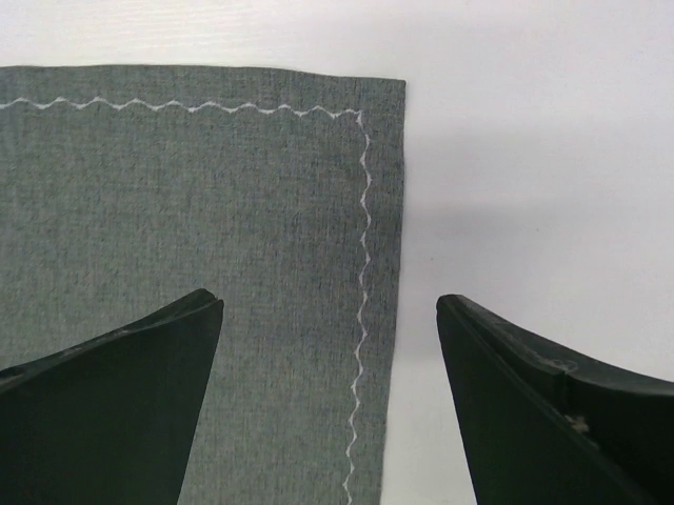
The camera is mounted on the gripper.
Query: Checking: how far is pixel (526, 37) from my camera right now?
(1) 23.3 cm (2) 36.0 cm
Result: 1
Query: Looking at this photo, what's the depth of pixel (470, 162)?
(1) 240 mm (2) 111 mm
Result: 1
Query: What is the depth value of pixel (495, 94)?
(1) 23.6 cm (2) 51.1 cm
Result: 1
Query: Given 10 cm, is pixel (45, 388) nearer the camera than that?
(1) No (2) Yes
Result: 2
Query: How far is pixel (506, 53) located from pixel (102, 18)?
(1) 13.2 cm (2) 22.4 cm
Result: 2
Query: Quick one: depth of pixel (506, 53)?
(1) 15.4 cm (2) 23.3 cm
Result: 2
